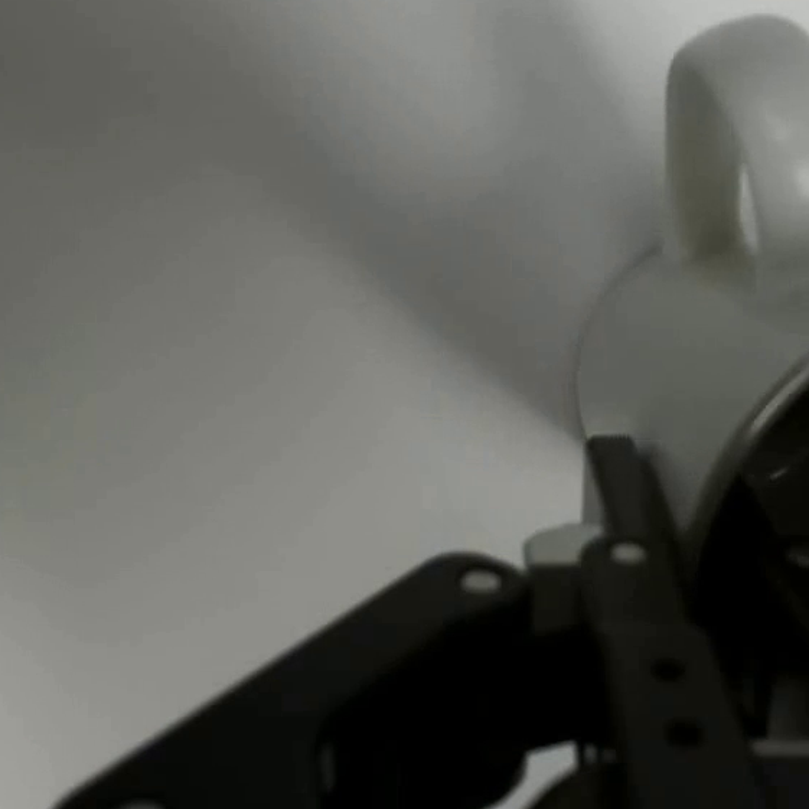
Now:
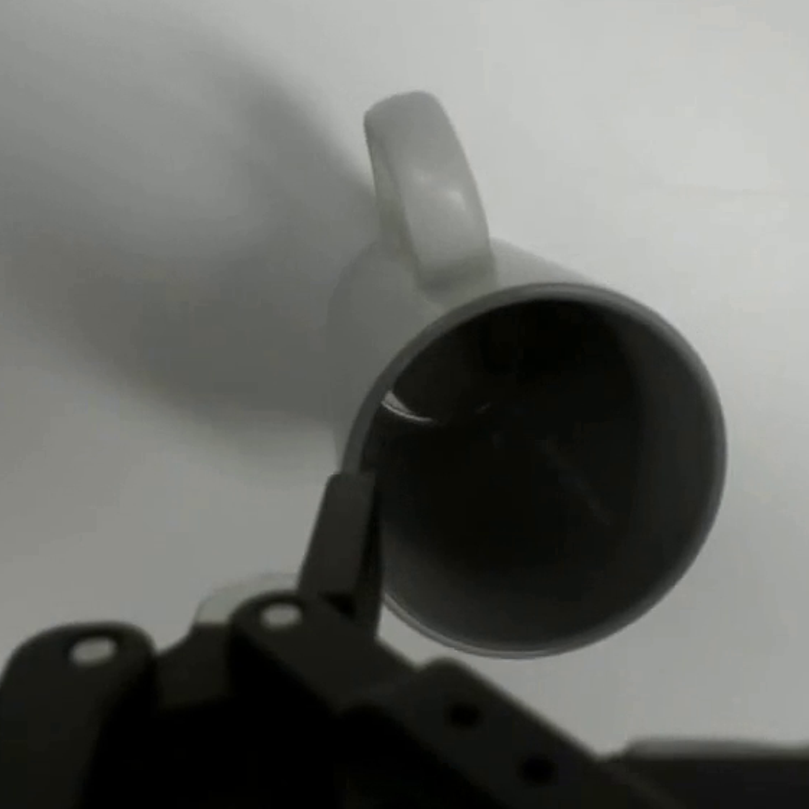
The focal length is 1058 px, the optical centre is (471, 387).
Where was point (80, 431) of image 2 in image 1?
[186, 565]
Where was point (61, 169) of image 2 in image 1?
[293, 291]
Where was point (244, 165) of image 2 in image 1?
[488, 361]
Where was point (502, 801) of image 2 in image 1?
on the gripper
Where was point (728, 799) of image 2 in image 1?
on the gripper
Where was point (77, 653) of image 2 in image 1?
on the gripper
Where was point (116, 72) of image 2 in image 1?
[397, 215]
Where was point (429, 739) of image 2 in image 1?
on the gripper
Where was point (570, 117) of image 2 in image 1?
out of view
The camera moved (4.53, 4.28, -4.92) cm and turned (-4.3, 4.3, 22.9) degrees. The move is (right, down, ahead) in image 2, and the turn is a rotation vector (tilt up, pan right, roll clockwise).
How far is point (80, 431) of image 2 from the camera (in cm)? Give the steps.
Same point in image 1: (186, 565)
Lens distortion: small
With the camera's turn undone = (186, 565) rotated by (4.3, -4.3, -22.9) degrees = (183, 602)
Disparity in y = 602 − 431 = 171 px
Pixels from centre = 602 − 387 = 215 px
Depth = (focal length × move down − pixels from centre × move ahead) / disparity = (1058 × 4.28 − 215 × (-4.92)) / 171 = (4528.24 − (-1057.8)) / 171 = 5586.04 / 171 = 32.7 cm
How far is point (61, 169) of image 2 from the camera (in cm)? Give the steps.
Same point in image 1: (293, 291)
Lens distortion: small
With the camera's turn undone = (293, 291) rotated by (4.3, -4.3, -22.9) degrees = (171, 305)
Disparity in y = 305 − 169 = 136 px
Pixels from centre = 305 − 387 = -82 px
Depth = (focal length × move down − pixels from centre × move ahead) / disparity = (1058 × 4.28 − (-82) × (-4.92)) / 136 = (4528.24 − 403.44) / 136 = 4124.8 / 136 = 30.3 cm
